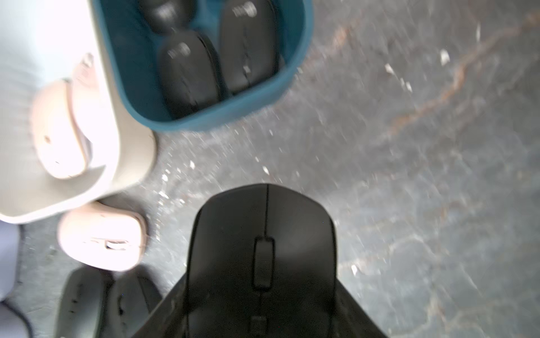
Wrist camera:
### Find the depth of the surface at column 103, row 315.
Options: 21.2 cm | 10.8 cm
21.2 cm

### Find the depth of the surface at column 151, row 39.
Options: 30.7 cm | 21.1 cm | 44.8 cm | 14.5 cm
21.1 cm

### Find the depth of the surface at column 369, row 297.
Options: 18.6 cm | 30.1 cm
18.6 cm

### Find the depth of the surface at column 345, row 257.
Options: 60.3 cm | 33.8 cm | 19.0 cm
19.0 cm

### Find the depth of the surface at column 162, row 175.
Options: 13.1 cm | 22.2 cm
22.2 cm

